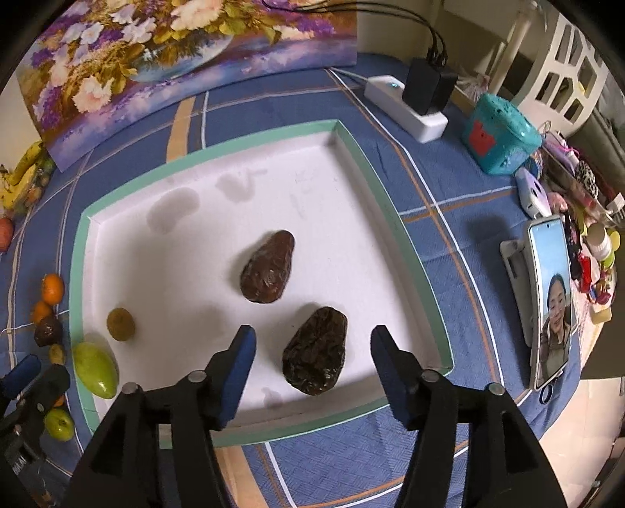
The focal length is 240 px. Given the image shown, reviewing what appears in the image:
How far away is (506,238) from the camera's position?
0.192 m

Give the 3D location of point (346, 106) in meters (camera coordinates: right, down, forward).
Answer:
(0.044, -0.203, 0.249)

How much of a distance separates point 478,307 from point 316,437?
6.53 inches

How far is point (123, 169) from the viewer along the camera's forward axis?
21.4cm

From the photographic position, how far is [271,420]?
140 mm

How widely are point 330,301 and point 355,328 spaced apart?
0.026 m

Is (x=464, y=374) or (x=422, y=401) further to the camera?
(x=464, y=374)

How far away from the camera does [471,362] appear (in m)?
0.152

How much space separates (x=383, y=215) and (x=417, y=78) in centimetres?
17.1

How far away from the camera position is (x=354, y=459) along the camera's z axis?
5.08 inches

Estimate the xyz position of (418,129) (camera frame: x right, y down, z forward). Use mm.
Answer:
(124, -159, 222)

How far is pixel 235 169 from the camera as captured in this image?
207 mm

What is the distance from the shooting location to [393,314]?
165 millimetres

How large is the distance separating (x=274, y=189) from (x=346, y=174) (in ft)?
0.219

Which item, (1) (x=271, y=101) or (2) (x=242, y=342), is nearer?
(2) (x=242, y=342)

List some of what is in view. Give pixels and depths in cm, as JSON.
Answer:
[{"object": "tray", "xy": [384, 203], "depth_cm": 17.0}]

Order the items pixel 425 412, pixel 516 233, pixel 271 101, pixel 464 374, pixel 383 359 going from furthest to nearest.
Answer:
pixel 271 101
pixel 516 233
pixel 464 374
pixel 383 359
pixel 425 412

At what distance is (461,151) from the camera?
0.752 ft
